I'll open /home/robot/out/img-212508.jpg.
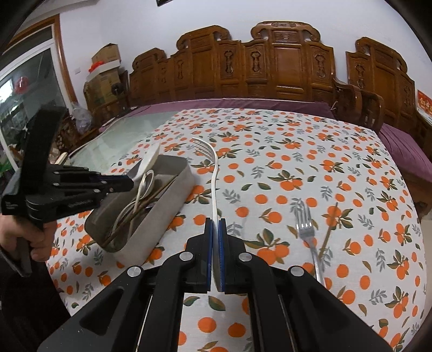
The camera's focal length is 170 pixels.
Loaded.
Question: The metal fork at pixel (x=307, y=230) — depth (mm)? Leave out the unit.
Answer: 207

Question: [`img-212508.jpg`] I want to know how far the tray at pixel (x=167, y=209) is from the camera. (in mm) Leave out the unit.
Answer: 247

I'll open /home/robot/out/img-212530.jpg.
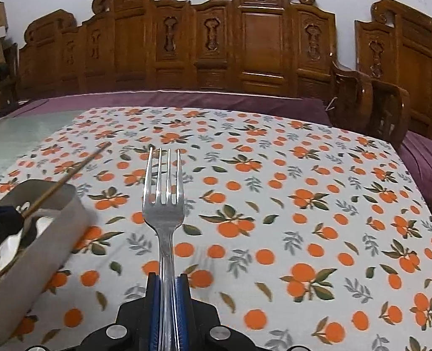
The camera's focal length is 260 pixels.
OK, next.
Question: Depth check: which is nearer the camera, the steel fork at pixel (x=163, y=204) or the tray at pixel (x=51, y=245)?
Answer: steel fork

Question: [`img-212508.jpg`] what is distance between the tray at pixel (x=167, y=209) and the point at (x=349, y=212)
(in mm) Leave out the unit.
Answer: 299

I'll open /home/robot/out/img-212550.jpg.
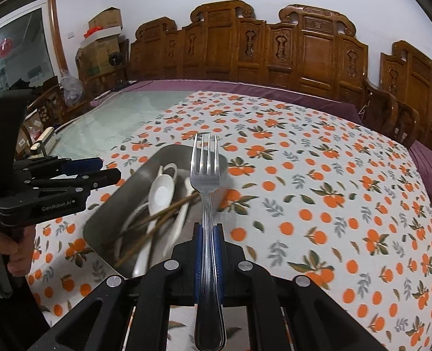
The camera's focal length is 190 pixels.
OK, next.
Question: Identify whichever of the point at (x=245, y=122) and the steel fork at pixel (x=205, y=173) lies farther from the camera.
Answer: point at (x=245, y=122)

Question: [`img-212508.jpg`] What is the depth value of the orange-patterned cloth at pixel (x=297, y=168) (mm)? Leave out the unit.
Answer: 307

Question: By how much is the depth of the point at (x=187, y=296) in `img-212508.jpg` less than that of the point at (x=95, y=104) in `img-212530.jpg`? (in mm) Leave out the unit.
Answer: 961

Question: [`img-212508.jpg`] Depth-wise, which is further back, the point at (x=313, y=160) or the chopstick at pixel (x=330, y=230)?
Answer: point at (x=313, y=160)

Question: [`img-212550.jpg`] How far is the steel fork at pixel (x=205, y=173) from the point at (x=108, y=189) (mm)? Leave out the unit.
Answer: 246

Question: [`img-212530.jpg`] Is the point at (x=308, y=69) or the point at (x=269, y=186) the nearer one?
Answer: point at (x=269, y=186)

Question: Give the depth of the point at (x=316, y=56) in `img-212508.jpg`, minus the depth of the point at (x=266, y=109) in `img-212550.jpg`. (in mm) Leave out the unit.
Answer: 215

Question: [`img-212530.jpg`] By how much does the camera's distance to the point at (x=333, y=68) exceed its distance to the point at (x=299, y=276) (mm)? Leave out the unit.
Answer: 727

